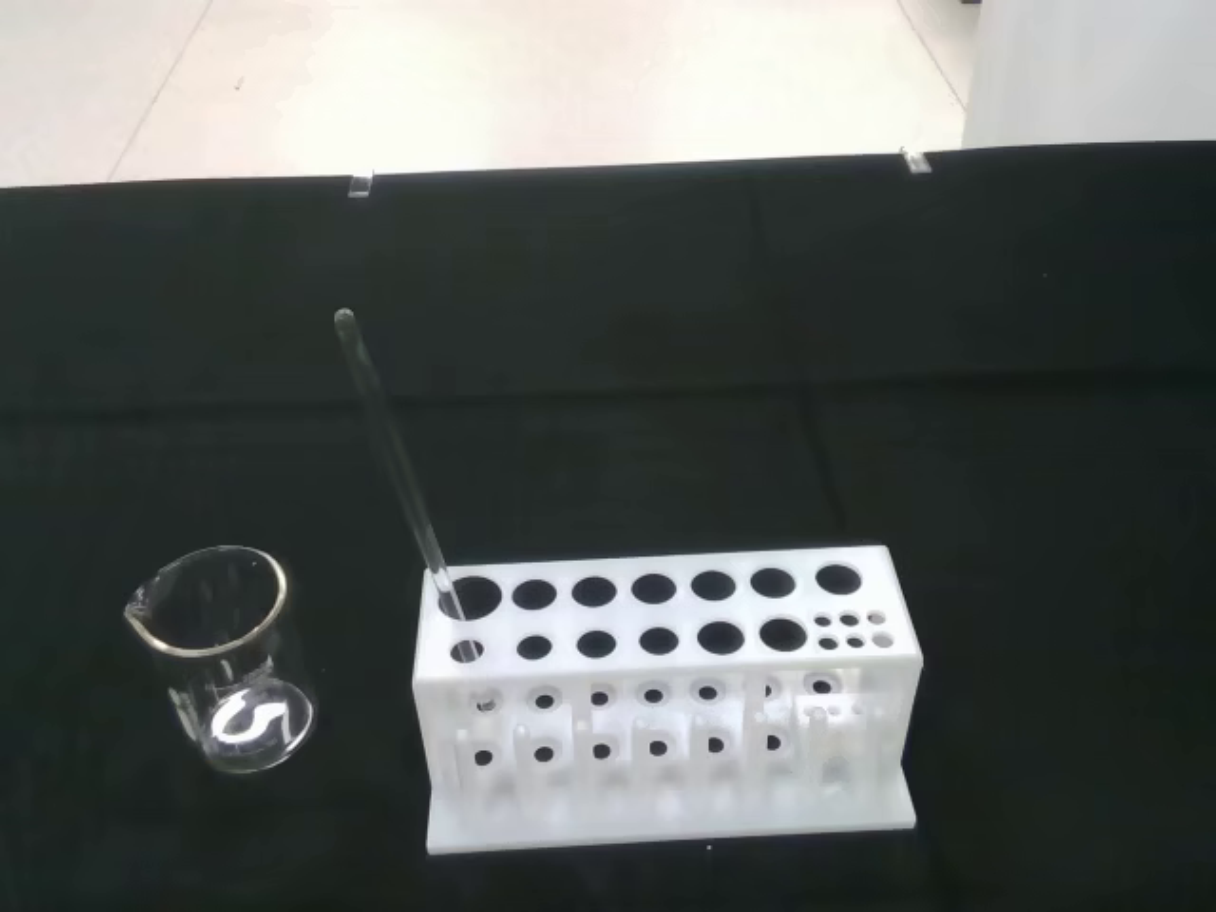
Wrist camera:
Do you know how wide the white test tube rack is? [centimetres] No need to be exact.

13

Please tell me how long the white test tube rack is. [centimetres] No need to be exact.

23

